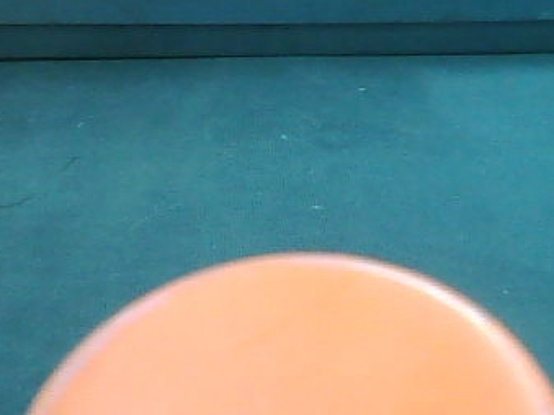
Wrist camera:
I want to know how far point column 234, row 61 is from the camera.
0.893 m.
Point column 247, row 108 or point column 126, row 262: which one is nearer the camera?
Point column 126, row 262.
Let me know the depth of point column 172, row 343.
0.100 m.
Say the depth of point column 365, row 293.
0.108 m.
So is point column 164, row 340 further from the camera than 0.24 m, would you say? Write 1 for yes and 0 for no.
0
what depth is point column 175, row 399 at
0.093 m.
